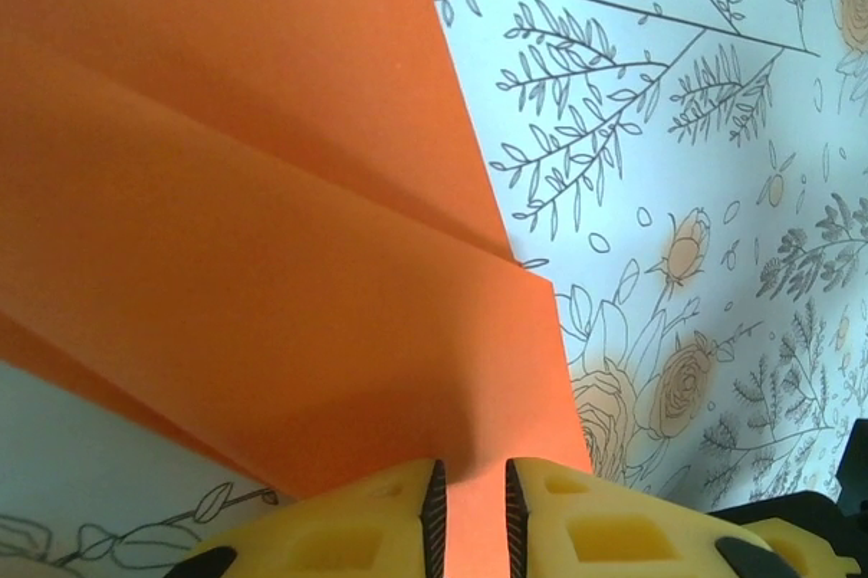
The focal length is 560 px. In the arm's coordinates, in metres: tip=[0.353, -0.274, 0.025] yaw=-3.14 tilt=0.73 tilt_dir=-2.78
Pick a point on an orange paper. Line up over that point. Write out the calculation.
Orange paper: at (259, 262)
Spot straight below the gripper: (465, 475)
Offset right in the picture: about -0.031 m
Offset up in the picture: about 0.041 m
Picture right, in the arm's axes = (cos(yaw), sin(yaw)) = (cos(-3.14), sin(-3.14)) = (-1.000, -0.002)
Picture up, in the arm's axes = (-sin(yaw), cos(yaw)) = (0.002, -1.000)
Move = offset right * picture right + offset up * picture up = -0.031 * (-1.000, -0.002) + 0.041 * (0.002, -1.000) = (0.031, -0.041) m
Goal = tip + move = (0.353, -0.274) + (0.031, -0.041) = (0.384, -0.315) m
Distance to move = sqrt(0.031^2 + (-0.041)^2) = 0.051 m
Lined up to begin with (within 0.02 m)? 0.051 >= 0.02, so no
